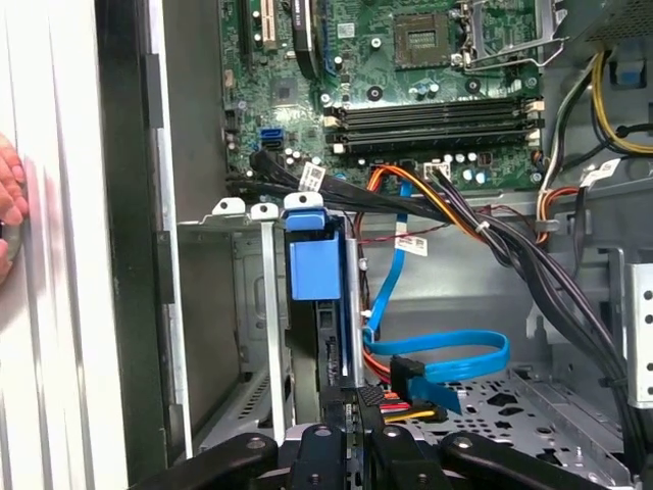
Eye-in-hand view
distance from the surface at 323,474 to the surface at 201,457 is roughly 34mm
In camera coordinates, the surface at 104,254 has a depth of 357mm.
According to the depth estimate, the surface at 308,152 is 320mm from the camera.
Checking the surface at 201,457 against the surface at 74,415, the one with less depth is the surface at 201,457.
